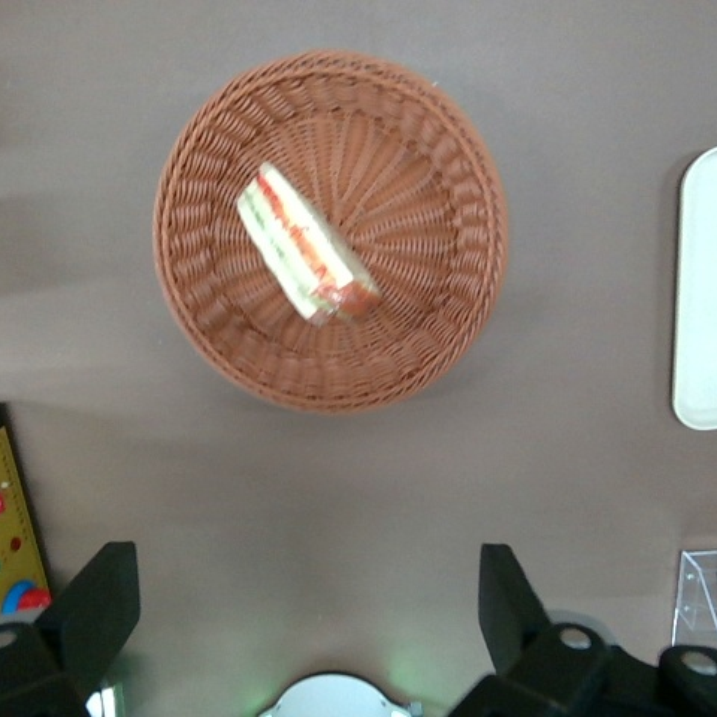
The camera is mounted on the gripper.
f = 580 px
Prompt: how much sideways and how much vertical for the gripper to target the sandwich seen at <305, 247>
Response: left: 2.4 centimetres / up: 9.5 centimetres

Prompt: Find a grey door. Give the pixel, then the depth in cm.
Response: grey door not visible

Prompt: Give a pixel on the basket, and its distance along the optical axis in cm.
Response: <450, 320>, 51.0 centimetres

